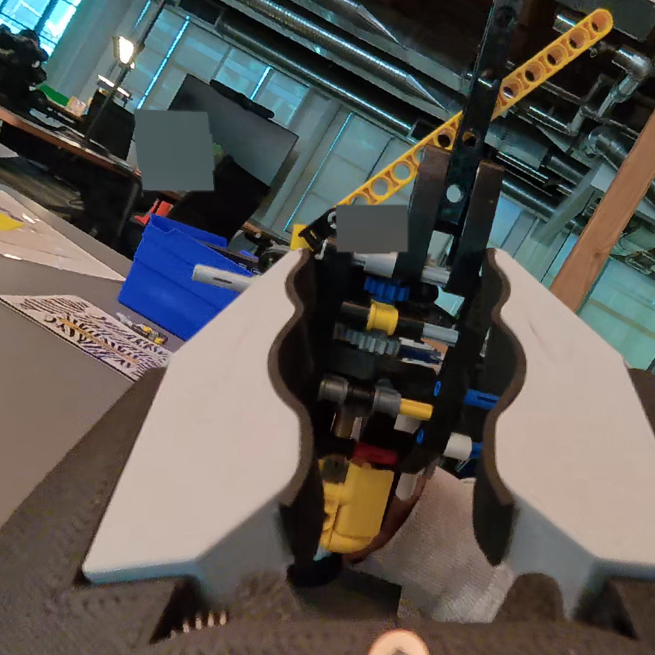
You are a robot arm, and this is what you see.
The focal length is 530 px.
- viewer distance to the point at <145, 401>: 4 in
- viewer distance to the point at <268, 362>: 4 in
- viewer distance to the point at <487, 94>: 5 in
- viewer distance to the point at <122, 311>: 23 in
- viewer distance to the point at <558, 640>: 2 in
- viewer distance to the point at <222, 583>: 3 in
